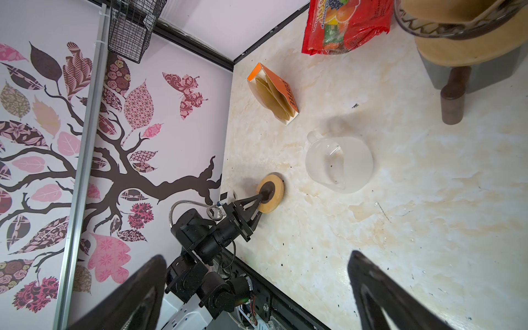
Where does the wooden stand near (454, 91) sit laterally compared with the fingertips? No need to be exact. Relative to the jaws, the side-to-side position of the wooden stand near (454, 91) is 21 centimeters to the right.
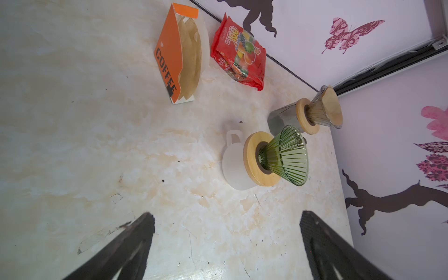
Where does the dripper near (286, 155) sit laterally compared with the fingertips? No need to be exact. Relative to the jaws, the side-to-side position of the dripper near (286, 155) is 11 centimeters to the right.
